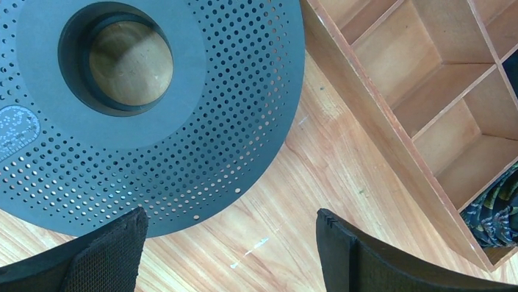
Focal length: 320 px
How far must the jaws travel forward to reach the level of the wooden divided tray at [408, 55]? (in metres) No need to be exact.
About 0.16 m.
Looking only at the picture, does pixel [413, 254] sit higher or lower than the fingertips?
In the picture, pixel [413, 254] appears lower than the fingertips.
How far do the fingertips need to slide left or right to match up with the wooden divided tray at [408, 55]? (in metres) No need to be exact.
About 0.14 m to the right, I think.
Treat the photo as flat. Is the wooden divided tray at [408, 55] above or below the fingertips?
In the photo, the wooden divided tray at [408, 55] is above the fingertips.
